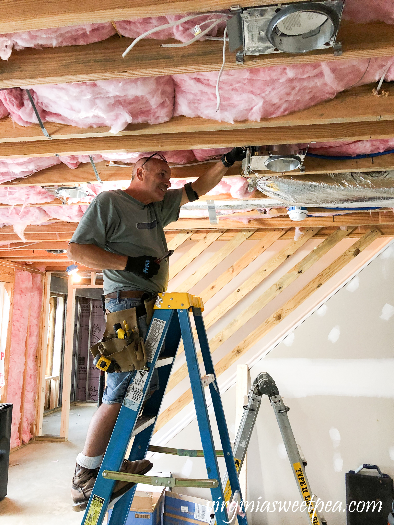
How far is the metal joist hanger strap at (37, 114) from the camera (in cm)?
160.3
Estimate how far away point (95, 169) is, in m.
2.20
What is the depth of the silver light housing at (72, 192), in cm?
253.9
